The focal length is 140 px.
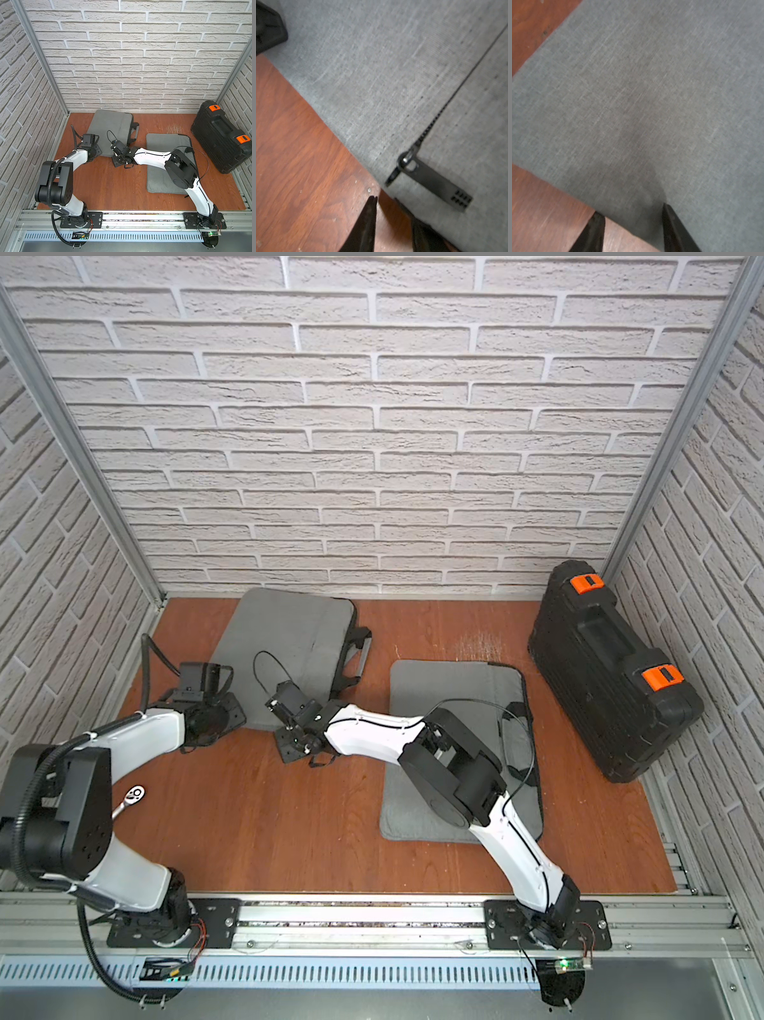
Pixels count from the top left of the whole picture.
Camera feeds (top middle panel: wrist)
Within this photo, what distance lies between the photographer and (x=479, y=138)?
0.218 ft

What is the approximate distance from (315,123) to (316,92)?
25 millimetres

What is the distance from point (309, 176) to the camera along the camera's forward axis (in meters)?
0.126

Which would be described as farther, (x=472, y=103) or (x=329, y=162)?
(x=329, y=162)

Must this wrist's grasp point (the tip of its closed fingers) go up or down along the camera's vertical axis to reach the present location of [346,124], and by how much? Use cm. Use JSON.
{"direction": "up", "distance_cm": 5.1}

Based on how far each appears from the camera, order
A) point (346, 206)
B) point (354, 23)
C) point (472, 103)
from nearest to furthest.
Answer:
point (472, 103) → point (354, 23) → point (346, 206)

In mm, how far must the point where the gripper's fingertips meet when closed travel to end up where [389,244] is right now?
29

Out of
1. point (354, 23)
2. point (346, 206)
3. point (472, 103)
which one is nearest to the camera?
point (472, 103)

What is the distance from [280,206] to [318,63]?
0.119 meters

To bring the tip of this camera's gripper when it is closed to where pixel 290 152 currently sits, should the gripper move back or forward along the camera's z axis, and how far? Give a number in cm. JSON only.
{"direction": "forward", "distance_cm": 3.8}

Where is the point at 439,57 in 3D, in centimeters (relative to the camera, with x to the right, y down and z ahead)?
(3.1, -3.4, 7.2)

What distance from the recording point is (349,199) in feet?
0.366

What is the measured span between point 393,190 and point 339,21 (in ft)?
0.356

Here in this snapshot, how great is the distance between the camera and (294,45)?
11.5cm

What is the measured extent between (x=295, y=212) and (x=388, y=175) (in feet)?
0.307

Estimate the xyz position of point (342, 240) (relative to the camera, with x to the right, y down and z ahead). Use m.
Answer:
(-0.030, 0.082, 0.113)

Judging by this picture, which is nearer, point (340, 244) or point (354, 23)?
point (354, 23)

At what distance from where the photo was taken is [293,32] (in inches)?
4.40

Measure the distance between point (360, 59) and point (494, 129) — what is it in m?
0.084

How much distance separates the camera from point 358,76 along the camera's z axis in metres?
0.091

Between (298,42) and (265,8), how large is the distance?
0.023 metres

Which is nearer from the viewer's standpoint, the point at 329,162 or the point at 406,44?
the point at 406,44

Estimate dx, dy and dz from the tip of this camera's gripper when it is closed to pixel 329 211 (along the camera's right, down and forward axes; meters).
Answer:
(-0.052, 0.014, 0.023)

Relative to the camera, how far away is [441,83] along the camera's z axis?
0.072 metres

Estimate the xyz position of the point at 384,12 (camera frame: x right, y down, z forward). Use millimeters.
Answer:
(2, -63, 84)

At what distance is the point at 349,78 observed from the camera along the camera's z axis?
0.094 metres

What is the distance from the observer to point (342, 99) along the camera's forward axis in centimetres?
10.0
